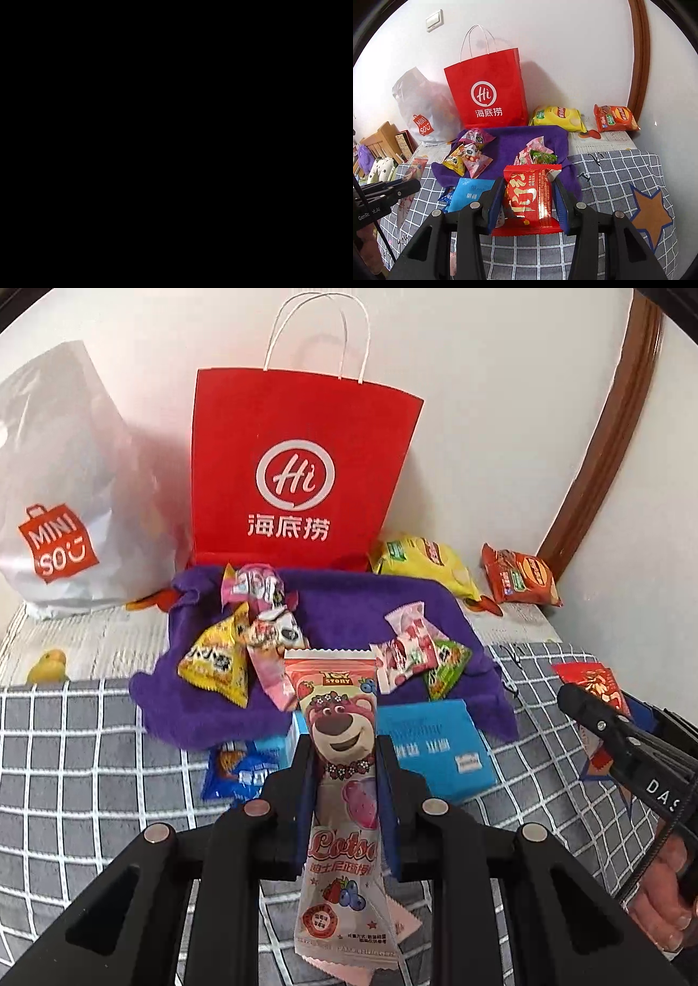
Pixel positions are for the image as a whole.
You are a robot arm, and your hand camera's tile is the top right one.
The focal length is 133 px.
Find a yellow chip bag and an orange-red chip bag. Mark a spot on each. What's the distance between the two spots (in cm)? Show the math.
Yellow chip bag: pixel (558, 117), depth ≈ 42.7 cm
Orange-red chip bag: pixel (615, 119), depth ≈ 40.6 cm
Gap in the image plane ≈ 22.1 cm
Depth gap = 42.7 - 40.6 = 2.1 cm
Distance = √(gap in the image plane² + depth gap²) = √(22.1² + 2.1²) = 22.2 cm
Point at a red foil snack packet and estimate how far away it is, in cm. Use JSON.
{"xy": [529, 194], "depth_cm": 9.5}
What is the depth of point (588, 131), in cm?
42.5
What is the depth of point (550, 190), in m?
0.10
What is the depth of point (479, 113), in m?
0.40
